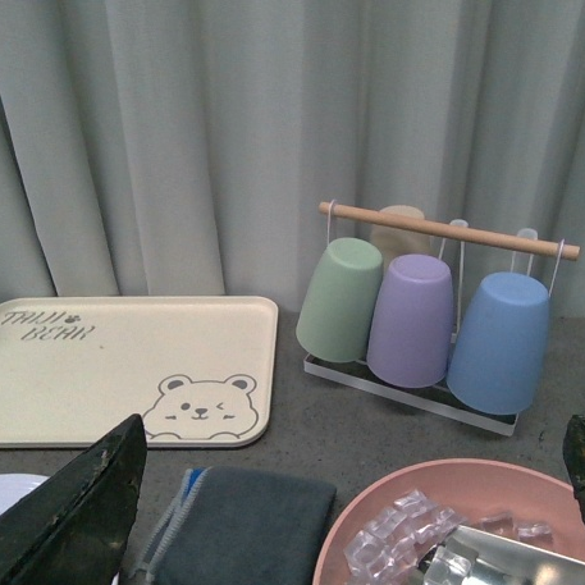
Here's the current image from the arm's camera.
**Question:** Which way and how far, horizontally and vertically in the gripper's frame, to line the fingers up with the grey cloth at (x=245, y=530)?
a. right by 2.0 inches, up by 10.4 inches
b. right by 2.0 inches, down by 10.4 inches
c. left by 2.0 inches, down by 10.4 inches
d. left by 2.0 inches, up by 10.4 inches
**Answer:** c. left by 2.0 inches, down by 10.4 inches

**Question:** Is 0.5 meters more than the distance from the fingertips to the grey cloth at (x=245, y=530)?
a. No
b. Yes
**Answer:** b. Yes

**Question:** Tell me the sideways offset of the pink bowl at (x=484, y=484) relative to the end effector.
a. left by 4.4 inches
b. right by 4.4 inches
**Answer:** b. right by 4.4 inches

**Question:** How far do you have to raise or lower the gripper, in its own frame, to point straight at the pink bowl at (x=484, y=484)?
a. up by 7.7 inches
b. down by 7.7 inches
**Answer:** b. down by 7.7 inches

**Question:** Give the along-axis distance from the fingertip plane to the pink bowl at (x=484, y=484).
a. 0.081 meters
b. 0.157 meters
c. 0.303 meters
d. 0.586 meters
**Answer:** b. 0.157 meters

